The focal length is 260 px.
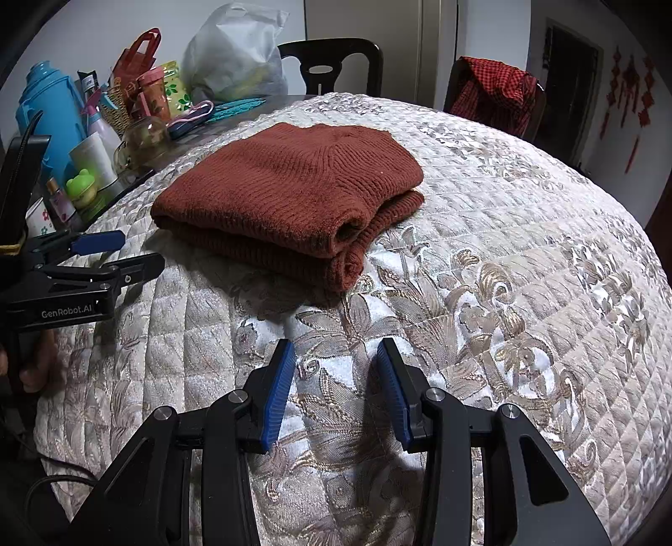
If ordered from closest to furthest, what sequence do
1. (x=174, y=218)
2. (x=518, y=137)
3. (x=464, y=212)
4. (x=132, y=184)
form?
(x=174, y=218), (x=464, y=212), (x=132, y=184), (x=518, y=137)

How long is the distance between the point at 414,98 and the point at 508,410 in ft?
3.73

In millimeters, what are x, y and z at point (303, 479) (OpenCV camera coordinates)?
(-13, 85, 87)

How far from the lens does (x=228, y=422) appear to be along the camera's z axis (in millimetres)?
66

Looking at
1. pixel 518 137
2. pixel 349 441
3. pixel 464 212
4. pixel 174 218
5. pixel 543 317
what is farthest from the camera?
pixel 518 137

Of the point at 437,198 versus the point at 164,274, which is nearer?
the point at 164,274

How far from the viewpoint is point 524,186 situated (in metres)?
0.24

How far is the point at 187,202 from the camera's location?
153 mm

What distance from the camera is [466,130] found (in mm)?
364

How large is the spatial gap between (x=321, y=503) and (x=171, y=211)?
199 millimetres

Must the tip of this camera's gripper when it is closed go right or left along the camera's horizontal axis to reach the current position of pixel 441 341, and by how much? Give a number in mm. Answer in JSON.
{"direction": "right", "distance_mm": 57}

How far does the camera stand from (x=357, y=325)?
0.447 feet

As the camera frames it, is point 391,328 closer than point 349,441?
No

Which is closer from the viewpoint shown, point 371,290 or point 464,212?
point 371,290

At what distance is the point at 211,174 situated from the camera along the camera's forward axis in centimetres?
17.2

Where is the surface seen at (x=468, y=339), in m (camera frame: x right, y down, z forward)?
(0.074, 0.032, 0.127)

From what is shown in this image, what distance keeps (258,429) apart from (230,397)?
0.02 meters

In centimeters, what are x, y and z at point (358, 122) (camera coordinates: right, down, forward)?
(4.0, -25.6, 35.6)

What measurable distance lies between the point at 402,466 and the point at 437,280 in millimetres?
110

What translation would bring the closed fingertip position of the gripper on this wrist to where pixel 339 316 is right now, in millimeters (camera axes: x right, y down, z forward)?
(2, -18, 11)

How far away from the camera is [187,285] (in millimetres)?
156

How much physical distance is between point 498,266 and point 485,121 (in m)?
0.92

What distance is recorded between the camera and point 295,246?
0.12 m

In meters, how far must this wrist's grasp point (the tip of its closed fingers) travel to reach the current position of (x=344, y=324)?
0.02

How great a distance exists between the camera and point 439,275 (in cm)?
15.6

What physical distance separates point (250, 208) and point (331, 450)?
12.9 cm

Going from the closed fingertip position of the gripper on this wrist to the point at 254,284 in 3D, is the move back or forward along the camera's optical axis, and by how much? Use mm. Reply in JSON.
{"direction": "forward", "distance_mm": 26}
